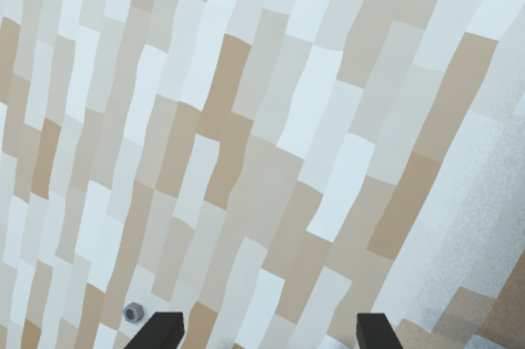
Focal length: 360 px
Q: Along the direction of approach, how far does the spot at (13,238) lie ahead of the tips, in mm? Digits only.
A: 173
Q: Along the direction of approach, how far does the nut lie ahead of the tips, in mm? Digits only.
A: 128
Q: Along the direction of approach, how far does the spot at (129,257) lie ahead of the tips, in mm? Digits only.
A: 135
Q: How far do I need to slide sideways to line up with the nut, in mm? Digits only. Use signs: + is right.
A: -117
